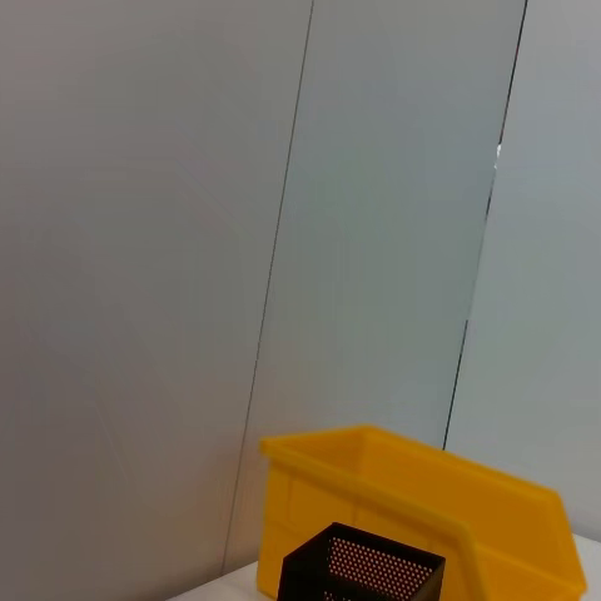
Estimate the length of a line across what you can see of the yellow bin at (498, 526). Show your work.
Physical size ~ 22.3 cm
Opposite edges: (266, 510), (565, 516)
Apparent size = sqrt((565 - 266)**2 + (516 - 510)**2) = 299 px
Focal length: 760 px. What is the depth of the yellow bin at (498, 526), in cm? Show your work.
Distance = focal length * physical size / apparent size = 760 * 22.3 / 299 = 56.7 cm
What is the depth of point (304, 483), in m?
0.559
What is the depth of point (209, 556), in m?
0.612
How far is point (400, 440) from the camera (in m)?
0.664
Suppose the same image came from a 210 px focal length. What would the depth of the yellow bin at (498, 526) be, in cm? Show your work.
Distance = focal length * physical size / apparent size = 210 * 22.3 / 299 = 15.7 cm
